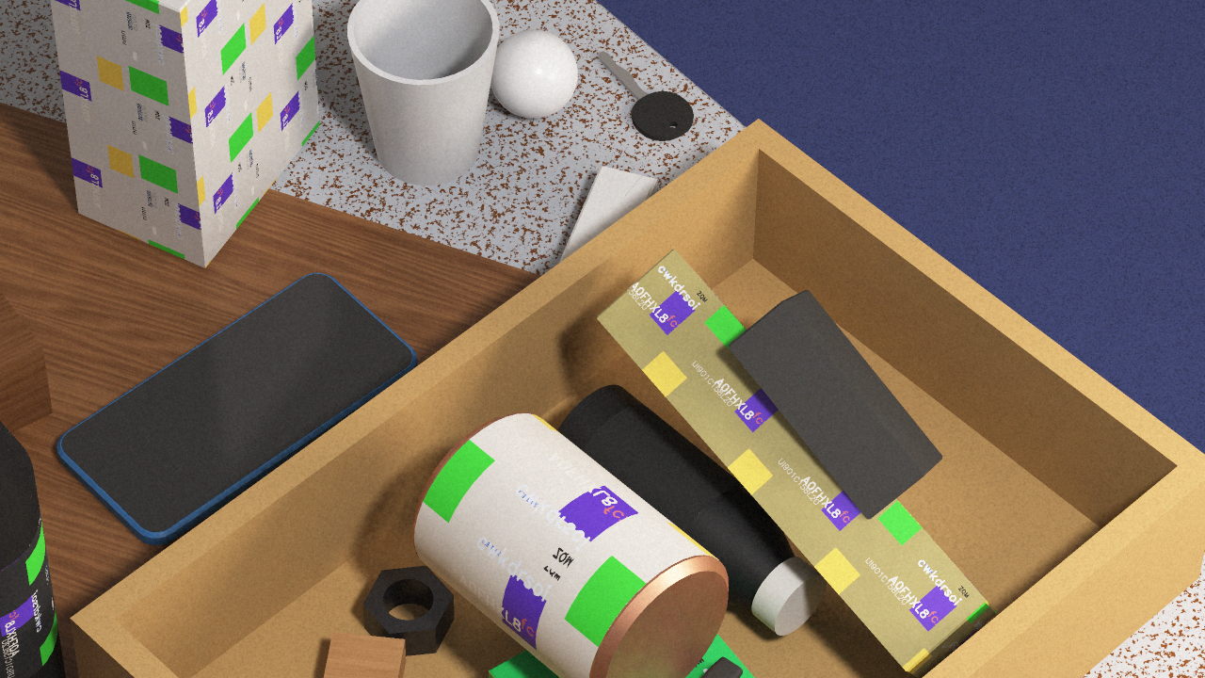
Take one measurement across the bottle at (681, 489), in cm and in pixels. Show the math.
Real size ≈ 13.0 cm
Edges: (588, 395), (808, 617)
Size in the image = sqrt((808 - 588)^2 + (617 - 395)^2) = 313 px
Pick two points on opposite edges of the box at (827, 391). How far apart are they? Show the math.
Real size ≈ 8.9 cm
Edges: (765, 314), (906, 489)
Size in the image = sqrt((906 - 765)^2 + (489 - 314)^2) = 225 px
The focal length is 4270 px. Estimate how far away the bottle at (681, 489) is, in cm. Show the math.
Depth = focal length * real size / size in the image = 4270 * 13.0 / 313 = 177.3 cm
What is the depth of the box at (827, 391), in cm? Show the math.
Depth = focal length * real size / size in the image = 4270 * 8.9 / 225 = 168.9 cm
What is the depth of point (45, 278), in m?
1.862
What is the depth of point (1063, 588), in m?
1.667
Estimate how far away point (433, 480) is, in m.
1.664
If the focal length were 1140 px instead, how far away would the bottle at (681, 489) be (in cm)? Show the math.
Depth = focal length * real size / size in the image = 1140 * 13.0 / 313 = 47.3 cm
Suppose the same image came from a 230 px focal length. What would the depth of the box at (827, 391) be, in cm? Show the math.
Depth = focal length * real size / size in the image = 230 * 8.9 / 225 = 9.1 cm
